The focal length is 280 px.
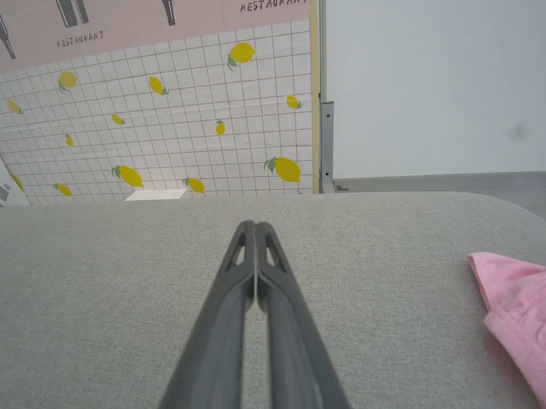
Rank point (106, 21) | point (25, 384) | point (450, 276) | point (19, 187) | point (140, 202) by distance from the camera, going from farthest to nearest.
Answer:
point (19, 187)
point (106, 21)
point (140, 202)
point (450, 276)
point (25, 384)

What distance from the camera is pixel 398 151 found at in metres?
0.94

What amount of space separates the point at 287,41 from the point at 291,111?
162 millimetres

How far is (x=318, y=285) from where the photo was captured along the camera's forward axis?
254mm

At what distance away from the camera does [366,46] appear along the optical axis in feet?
2.63

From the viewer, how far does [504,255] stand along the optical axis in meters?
0.28

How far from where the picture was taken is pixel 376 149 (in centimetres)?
94.3

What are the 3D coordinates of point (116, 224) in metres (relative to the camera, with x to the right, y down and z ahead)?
(-0.210, 0.027, 0.360)

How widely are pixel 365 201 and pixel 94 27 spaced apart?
0.81 metres

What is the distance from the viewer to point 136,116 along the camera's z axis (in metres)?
0.80

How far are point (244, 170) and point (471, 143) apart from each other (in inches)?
27.42

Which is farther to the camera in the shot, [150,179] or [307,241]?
[150,179]

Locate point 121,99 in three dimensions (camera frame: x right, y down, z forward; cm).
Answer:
(-44.1, -30.7, 77.7)

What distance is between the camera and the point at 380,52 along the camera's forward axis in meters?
0.81

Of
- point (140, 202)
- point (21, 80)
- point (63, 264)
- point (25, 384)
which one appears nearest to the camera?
point (25, 384)

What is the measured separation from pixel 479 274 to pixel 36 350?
36.3cm

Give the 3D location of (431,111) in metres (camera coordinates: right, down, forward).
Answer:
(0.467, -0.275, 0.873)

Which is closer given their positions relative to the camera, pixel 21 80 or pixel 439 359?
pixel 439 359

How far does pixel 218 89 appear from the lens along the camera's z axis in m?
0.74

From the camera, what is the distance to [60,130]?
0.85m

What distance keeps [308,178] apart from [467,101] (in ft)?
1.66

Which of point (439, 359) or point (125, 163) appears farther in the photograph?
point (125, 163)

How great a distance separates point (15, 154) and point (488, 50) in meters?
1.52
